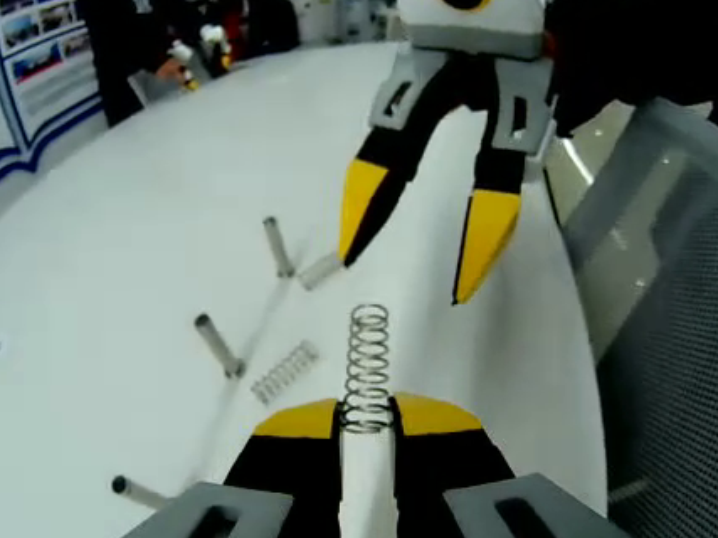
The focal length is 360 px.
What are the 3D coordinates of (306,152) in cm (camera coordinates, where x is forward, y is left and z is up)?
(49.6, 7.6, 16.9)

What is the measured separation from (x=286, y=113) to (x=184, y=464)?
642mm

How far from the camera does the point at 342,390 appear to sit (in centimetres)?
22.2

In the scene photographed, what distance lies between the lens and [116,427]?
7.99 inches

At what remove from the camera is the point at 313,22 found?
187.9cm

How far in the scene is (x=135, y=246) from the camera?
37.2 cm

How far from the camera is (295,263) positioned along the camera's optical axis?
318 millimetres

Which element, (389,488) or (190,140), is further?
(190,140)

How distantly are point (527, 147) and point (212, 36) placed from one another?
1402mm

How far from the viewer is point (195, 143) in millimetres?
607

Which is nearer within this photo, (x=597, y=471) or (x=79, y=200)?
(x=597, y=471)

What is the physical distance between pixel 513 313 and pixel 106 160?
34.01 inches

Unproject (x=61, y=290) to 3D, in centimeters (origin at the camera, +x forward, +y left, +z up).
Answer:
(32.7, 36.5, -3.7)

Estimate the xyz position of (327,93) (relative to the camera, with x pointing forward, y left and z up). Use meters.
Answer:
(0.736, 0.073, 0.396)

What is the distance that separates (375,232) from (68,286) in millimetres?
398

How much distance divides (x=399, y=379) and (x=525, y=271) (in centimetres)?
14.1

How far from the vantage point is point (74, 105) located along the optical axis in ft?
5.050

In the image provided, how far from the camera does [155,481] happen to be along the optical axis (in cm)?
17.5

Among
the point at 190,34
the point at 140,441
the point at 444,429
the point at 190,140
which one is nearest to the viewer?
the point at 444,429

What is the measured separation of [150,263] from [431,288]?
29.4 cm

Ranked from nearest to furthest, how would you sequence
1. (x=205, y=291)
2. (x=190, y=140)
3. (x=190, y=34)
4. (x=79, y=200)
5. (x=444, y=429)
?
1. (x=444, y=429)
2. (x=205, y=291)
3. (x=79, y=200)
4. (x=190, y=140)
5. (x=190, y=34)

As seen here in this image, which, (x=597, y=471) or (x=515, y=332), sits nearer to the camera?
(x=597, y=471)

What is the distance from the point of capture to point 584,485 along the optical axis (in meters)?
0.147
